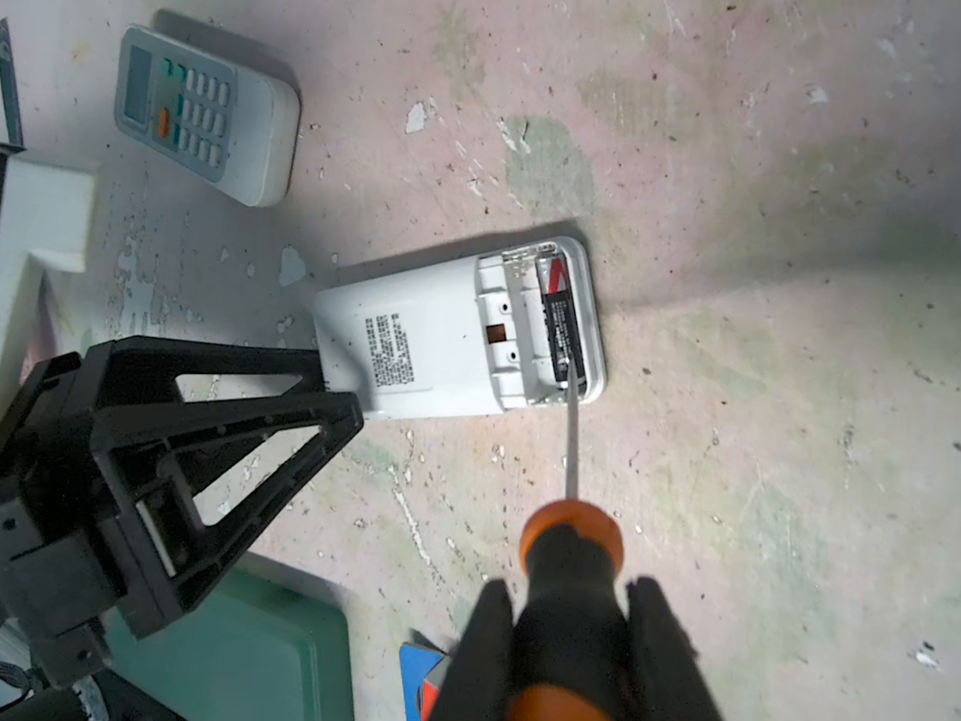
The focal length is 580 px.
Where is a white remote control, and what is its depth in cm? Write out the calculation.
Location: (209, 112)
Opposite edges: (185, 165), (225, 61)
Span in the image = √((225 - 185)² + (165 - 61)²) = 111 px
Actual span ≈ 5.5 cm
Depth = focal length · actual span / span in the image = 580 · 5.5 / 111 = 28.7 cm
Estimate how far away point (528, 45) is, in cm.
20.4
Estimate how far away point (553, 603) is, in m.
0.07
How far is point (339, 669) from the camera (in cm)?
27.0
